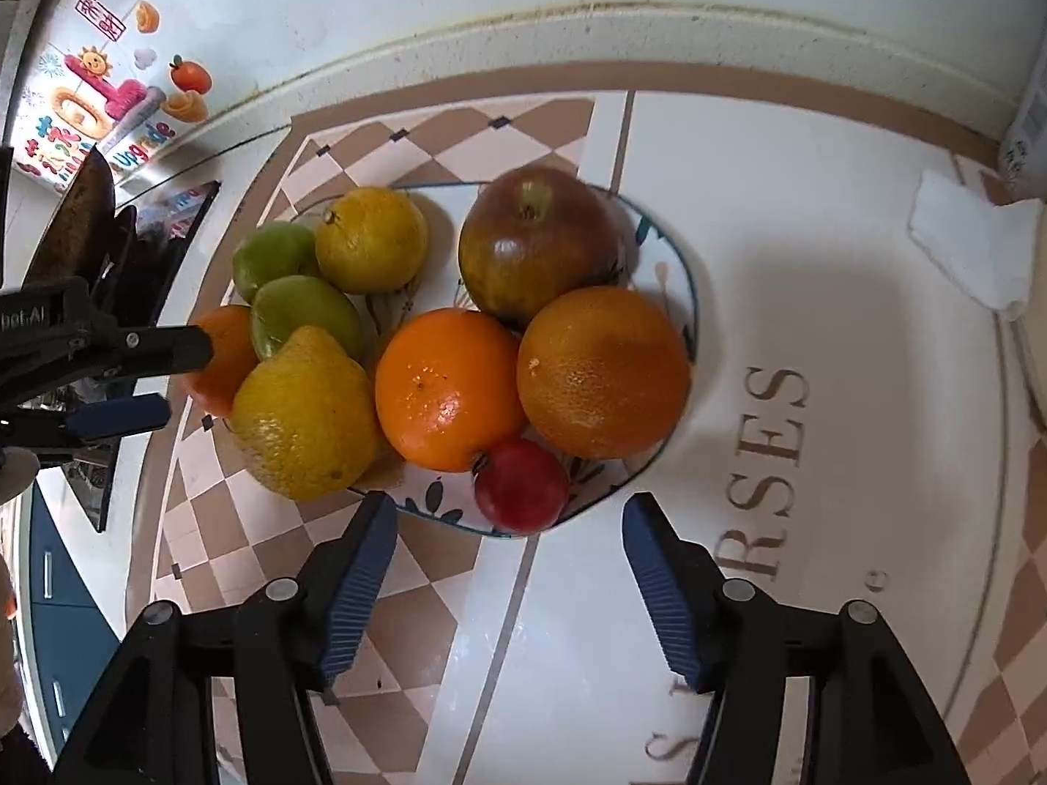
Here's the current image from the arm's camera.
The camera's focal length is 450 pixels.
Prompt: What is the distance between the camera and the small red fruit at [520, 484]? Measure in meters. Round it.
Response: 0.14 m.

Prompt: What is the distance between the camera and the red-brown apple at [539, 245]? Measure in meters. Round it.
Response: 0.15 m.

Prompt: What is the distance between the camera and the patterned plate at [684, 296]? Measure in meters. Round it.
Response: 0.16 m.

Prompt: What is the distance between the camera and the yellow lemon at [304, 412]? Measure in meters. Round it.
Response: 0.15 m.

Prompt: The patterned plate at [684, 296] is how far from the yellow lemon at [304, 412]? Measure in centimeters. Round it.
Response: 15 cm.

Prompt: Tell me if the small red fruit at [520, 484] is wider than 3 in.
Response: No.

